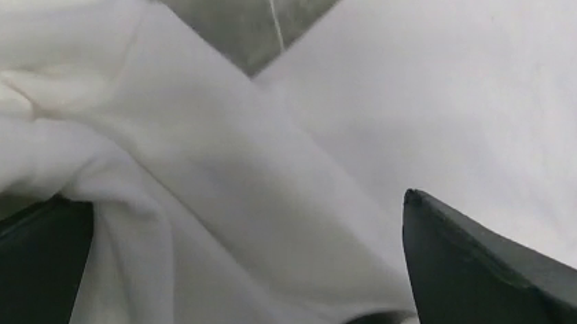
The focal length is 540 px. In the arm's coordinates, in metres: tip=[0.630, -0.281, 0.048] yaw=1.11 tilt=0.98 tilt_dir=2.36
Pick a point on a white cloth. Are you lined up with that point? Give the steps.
White cloth: pixel (511, 73)
Going straight down, the gripper lands at: (231, 195)
Error right in the image ≈ 0.123 m
Error up in the image ≈ 0.045 m
Image right, in the arm's axes = (cos(yaw), sin(yaw)) = (cos(1.11), sin(1.11)) = (0.445, 0.896)
Image up, in the arm's axes = (-sin(yaw), cos(yaw)) = (-0.896, 0.445)
Move = error right × image right + error up × image up = 0.123 × (0.445, 0.896) + 0.045 × (-0.896, 0.445) = (0.014, 0.130) m
New position = tip + move = (0.630, -0.281) + (0.014, 0.130) = (0.644, -0.151) m
Length of the move = √(0.014² + 0.130²) = 0.131 m
Lined up (within 0.02 m)? 0.131 ≥ 0.02, so no
